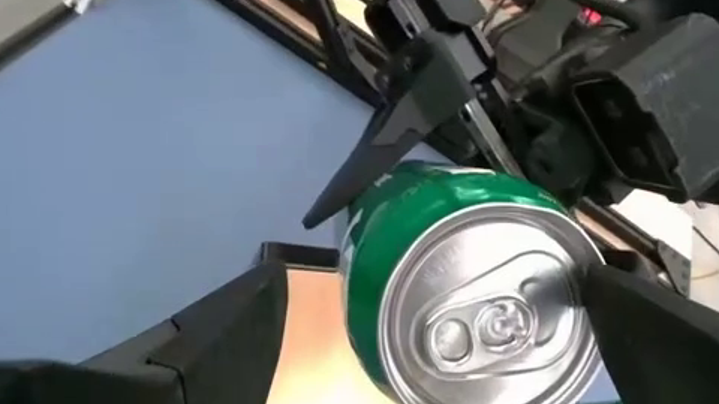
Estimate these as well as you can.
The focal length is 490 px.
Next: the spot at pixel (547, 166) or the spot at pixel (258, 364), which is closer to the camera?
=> The spot at pixel (258, 364).
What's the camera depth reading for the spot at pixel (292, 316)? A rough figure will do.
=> 27 cm.
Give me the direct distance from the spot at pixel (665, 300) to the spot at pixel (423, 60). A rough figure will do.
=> 13 cm.
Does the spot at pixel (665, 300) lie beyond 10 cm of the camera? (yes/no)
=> No.
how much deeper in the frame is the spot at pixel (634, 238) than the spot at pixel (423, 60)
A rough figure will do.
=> 42 cm.
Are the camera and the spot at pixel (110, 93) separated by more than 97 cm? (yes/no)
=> No.
